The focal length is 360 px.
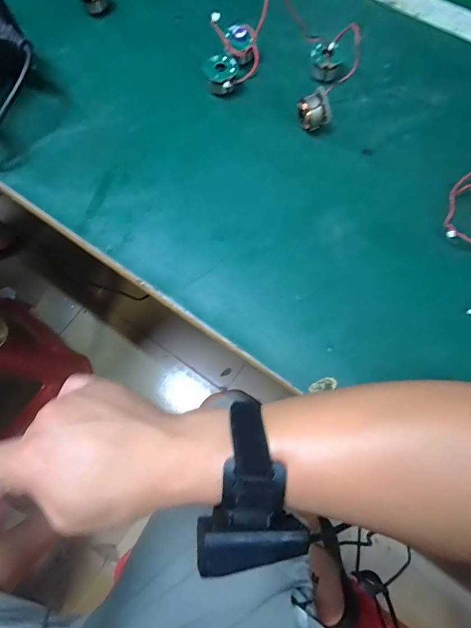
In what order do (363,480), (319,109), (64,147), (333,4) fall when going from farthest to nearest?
(333,4)
(64,147)
(319,109)
(363,480)

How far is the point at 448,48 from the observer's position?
36.9cm

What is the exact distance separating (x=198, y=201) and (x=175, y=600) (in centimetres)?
43.4

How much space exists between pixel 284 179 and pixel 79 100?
0.753 ft

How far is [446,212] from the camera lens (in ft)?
1.025

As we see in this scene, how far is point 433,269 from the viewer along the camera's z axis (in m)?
0.297

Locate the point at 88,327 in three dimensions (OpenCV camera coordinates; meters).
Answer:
(-0.453, 0.042, 1.116)

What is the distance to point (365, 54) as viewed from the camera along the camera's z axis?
37.2cm

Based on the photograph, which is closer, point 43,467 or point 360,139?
point 43,467

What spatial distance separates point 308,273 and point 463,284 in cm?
12.4

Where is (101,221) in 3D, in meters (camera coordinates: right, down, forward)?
(-0.121, -0.084, 0.328)

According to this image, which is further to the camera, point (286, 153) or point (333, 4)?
point (333, 4)

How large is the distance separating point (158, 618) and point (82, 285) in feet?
3.164

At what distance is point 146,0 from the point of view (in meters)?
0.411

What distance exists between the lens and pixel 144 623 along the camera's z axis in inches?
15.91

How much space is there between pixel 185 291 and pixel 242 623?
0.360 m

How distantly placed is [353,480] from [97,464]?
148mm

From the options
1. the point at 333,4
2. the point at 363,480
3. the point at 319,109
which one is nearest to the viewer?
the point at 363,480

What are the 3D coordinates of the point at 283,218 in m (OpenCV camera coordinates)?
(0.042, -0.083, 0.318)

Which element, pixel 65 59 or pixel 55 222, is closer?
pixel 55 222

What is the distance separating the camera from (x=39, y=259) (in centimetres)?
115.5

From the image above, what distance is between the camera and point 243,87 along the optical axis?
36.8 centimetres

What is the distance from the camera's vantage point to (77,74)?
38.1 cm
